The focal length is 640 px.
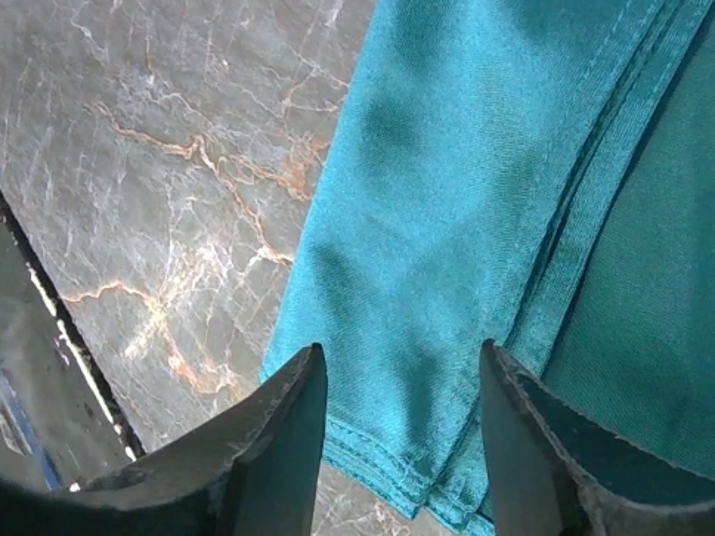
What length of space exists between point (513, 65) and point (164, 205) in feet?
0.475

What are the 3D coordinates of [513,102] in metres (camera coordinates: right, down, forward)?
(0.038, -0.040, 0.154)

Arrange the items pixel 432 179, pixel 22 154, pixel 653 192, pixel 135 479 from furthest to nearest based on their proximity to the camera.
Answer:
1. pixel 22 154
2. pixel 432 179
3. pixel 653 192
4. pixel 135 479

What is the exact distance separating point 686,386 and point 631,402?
0.044ft

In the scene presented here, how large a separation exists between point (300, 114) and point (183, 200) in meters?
0.062

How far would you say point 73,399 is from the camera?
29.2 cm

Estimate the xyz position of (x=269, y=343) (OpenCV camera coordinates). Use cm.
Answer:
(-2.8, 2.5, 21.2)

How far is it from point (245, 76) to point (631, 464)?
0.582 feet

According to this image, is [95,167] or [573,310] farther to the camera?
[95,167]

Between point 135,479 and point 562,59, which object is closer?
point 135,479

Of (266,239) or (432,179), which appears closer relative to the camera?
(432,179)

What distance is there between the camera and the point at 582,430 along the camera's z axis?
92 mm

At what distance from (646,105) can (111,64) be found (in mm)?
201

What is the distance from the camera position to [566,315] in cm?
15.3

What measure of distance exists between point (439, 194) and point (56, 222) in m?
0.192

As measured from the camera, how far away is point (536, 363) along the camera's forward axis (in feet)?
0.518

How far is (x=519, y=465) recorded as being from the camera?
0.257ft

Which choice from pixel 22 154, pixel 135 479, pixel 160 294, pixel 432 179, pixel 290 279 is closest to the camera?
pixel 135 479

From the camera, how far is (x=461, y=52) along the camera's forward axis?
0.161 m

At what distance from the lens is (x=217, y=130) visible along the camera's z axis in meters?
0.224

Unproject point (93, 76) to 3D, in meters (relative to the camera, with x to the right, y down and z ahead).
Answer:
(-0.103, -0.076, 0.263)

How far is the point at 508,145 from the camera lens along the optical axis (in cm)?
15.7

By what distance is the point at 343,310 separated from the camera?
0.623ft
